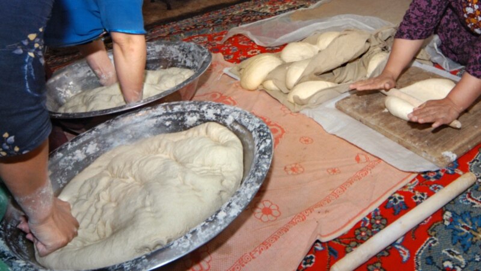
Q: Length of the straight line joining the long wooden rolling pin @ [415, 103] and the ball of dough @ [308, 89]?
A: Around 0.41 m
Q: How far back from the lens is the round metal tray @ [90, 81]?
A: Around 2.05 m
Q: Estimate depth: the ball of dough @ [308, 89].
A: Around 1.88 m
Q: Distance of point [166, 48] from the lens?
A: Around 2.08 m
Q: Determine whether the long wooden rolling pin @ [415, 103] is located at a distance greater than 2 m from the camera.
A: No
